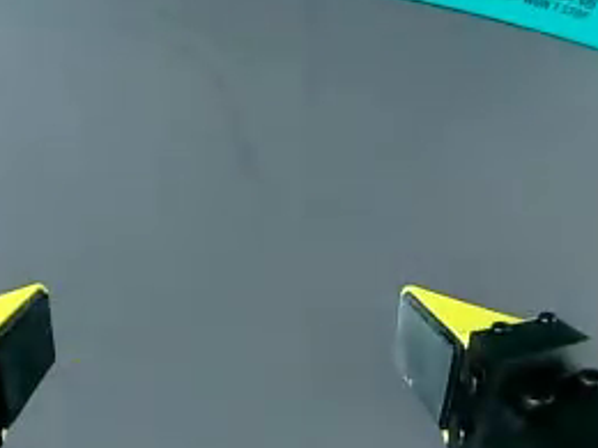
[request] how far the surface at x=564, y=76 from the surface at x=334, y=292
Report lengths in cm.
[reply] roughly 31.3 cm
[request] how far the surface at x=284, y=132 from the surface at x=256, y=83
Report lengths in cm.
[reply] roughly 5.8 cm
[request] how far the surface at x=185, y=230 from the surface at x=169, y=279
Report lengths in cm.
[reply] roughly 5.2 cm
[request] How far away from the viewer does the surface at x=334, y=292 sit (cm)?
[reply] roughly 44.8 cm
[request] Has the surface at x=169, y=279 got more than 80 cm of space between it and the camera? Answer yes or no.
[reply] no
